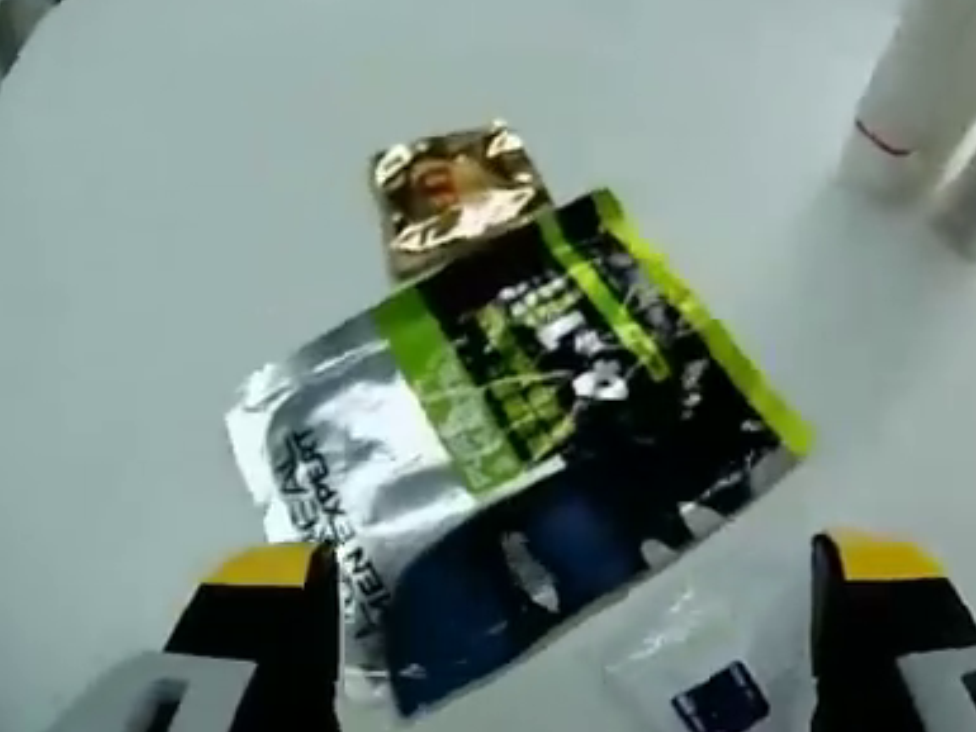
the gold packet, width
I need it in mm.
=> 62 mm
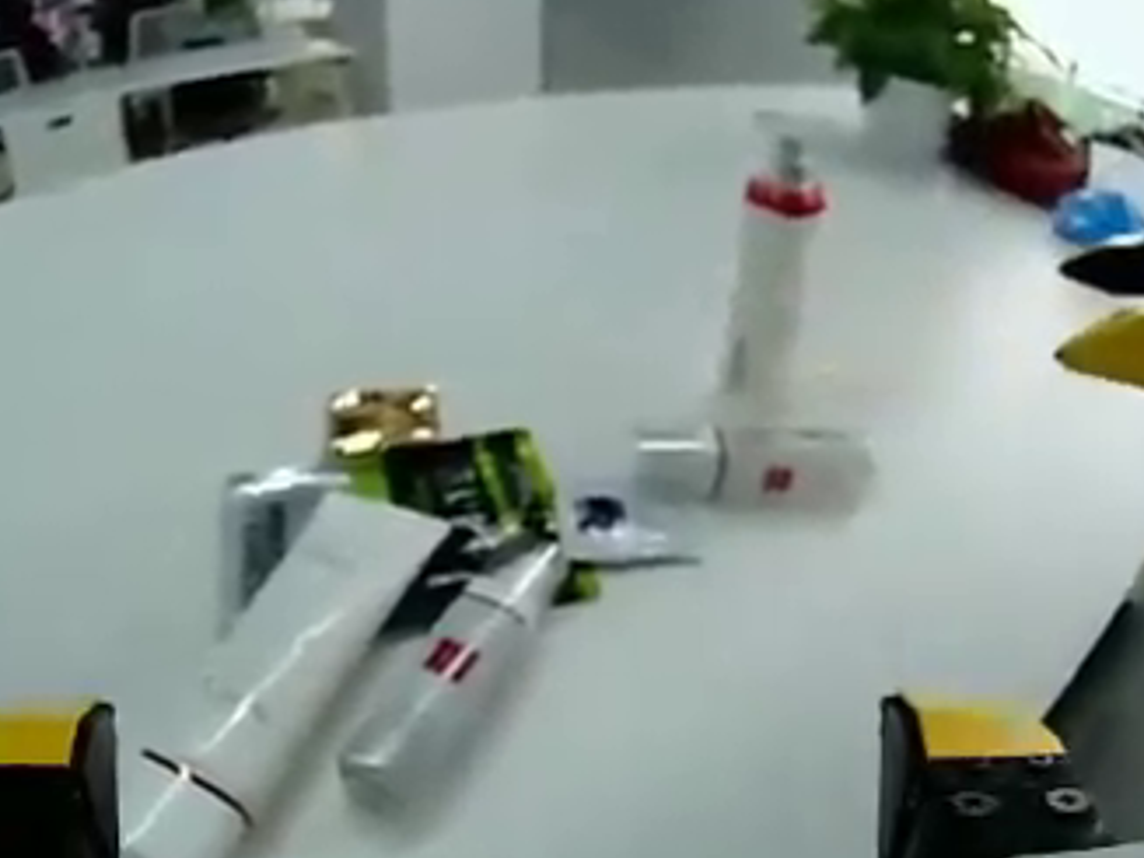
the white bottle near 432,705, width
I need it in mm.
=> 31 mm
